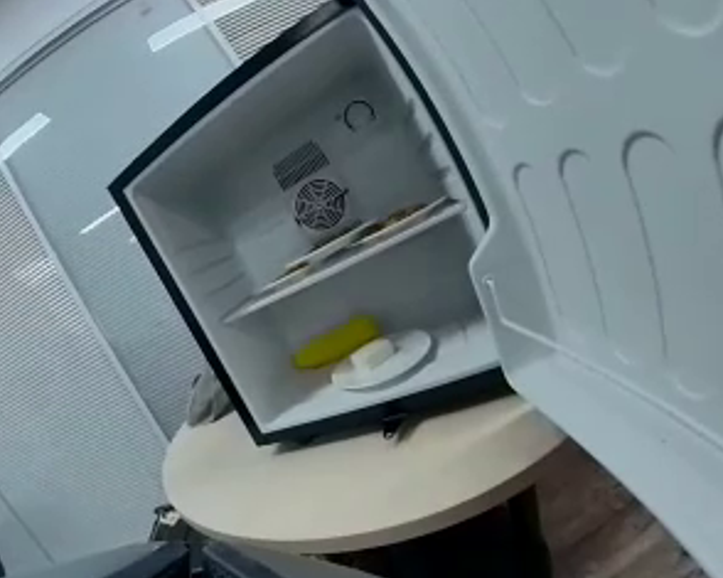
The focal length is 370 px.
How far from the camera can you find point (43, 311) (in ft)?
3.944

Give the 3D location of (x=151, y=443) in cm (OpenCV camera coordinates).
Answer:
(-90.1, 69.0, 136.8)

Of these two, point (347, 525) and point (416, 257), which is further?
point (416, 257)

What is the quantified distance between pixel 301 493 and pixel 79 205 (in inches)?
59.21

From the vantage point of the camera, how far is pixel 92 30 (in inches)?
49.70

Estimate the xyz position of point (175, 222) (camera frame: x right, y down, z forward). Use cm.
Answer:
(-27.2, -11.2, 52.5)

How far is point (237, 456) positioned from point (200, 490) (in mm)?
96

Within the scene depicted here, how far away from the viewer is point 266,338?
63.9 centimetres

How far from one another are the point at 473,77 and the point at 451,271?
37.7 cm

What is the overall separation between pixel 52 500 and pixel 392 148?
2.074 meters

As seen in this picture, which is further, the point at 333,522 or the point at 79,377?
the point at 79,377

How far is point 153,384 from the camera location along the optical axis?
1368 millimetres

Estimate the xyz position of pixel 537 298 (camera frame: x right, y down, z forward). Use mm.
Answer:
(159, 5, 357)

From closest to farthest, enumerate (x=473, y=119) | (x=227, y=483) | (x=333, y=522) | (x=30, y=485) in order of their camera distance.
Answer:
(x=473, y=119)
(x=333, y=522)
(x=227, y=483)
(x=30, y=485)

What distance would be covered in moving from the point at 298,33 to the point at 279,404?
1.648ft

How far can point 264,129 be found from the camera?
0.562 m

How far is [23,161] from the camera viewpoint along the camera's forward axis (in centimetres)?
117.3

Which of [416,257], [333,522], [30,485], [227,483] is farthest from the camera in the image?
[30,485]

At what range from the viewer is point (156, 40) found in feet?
4.445

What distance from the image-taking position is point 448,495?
1.154 ft

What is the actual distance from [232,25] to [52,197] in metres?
1.087

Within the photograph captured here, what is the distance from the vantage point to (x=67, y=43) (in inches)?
48.29

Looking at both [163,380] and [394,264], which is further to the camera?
[163,380]
